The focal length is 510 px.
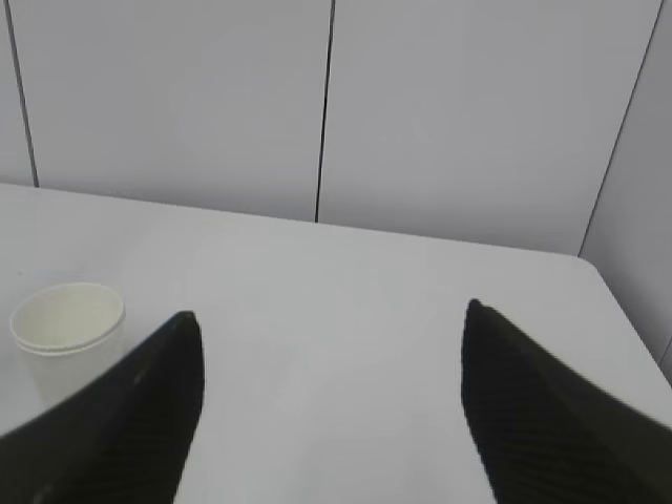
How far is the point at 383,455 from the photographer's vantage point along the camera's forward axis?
1.270 feet

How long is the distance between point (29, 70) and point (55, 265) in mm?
294

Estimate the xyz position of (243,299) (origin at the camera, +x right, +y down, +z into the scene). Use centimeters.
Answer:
(-10.1, 7.0, 54.4)

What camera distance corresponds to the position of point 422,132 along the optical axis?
693mm

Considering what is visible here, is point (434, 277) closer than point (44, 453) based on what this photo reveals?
No

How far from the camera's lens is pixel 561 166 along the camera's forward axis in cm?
70.2

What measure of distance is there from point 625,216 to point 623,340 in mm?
191

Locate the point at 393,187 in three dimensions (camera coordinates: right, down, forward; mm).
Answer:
(78, -65, 733)

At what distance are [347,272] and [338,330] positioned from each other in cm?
10.7

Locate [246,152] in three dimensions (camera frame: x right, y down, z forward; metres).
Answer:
(-0.130, -0.113, 0.724)

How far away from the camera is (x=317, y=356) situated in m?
0.47

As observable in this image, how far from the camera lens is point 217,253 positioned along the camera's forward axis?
0.62m

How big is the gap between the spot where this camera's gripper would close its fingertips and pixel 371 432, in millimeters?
314

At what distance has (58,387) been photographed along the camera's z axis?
35.6 centimetres

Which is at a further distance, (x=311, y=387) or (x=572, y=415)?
(x=311, y=387)

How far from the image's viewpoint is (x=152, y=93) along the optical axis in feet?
2.28

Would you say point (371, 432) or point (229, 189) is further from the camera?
point (229, 189)

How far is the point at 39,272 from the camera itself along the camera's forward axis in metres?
0.56

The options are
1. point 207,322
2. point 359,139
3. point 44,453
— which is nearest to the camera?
point 44,453

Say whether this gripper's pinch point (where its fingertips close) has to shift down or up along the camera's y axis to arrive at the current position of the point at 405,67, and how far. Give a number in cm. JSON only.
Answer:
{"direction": "up", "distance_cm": 23.5}

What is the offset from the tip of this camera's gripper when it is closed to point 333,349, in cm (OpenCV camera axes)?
(-0.4, 8.4, 36.5)

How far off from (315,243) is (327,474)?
33.4 cm

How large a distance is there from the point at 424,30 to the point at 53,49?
1.571ft

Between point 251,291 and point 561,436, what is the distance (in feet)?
1.64

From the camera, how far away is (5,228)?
2.075 ft

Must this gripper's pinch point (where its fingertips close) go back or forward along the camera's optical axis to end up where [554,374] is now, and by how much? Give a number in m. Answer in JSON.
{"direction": "back", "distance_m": 0.032}

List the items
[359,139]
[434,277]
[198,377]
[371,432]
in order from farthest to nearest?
[359,139] > [434,277] > [371,432] > [198,377]
